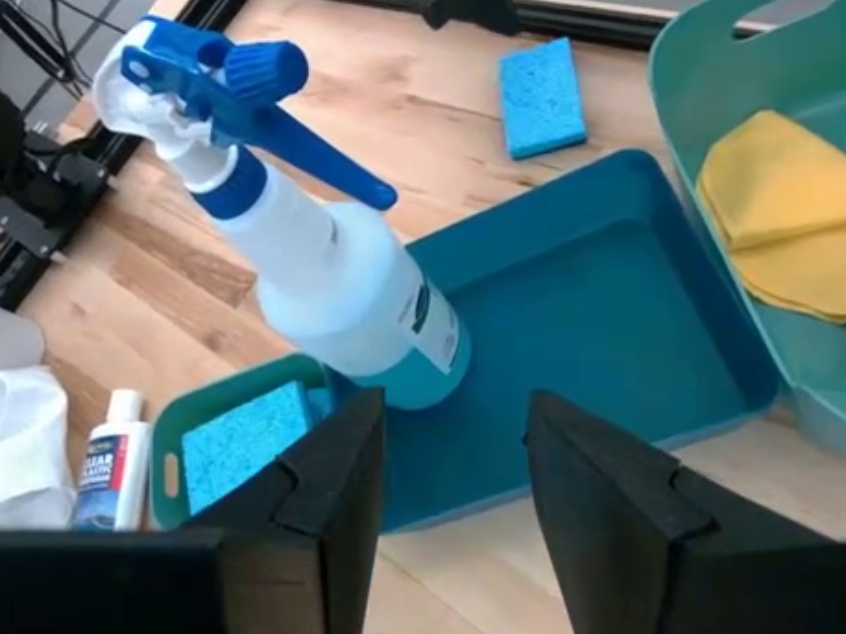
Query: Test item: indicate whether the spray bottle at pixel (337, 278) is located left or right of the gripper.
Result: The spray bottle at pixel (337, 278)? left.
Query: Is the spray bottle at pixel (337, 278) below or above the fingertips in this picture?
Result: In the picture, the spray bottle at pixel (337, 278) is above the fingertips.
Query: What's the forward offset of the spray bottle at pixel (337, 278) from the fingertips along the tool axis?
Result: The spray bottle at pixel (337, 278): 0.203 metres.
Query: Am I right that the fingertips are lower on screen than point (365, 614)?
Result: No.
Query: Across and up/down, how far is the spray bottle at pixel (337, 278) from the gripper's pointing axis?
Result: Shift 0.045 metres left and 0.039 metres down.
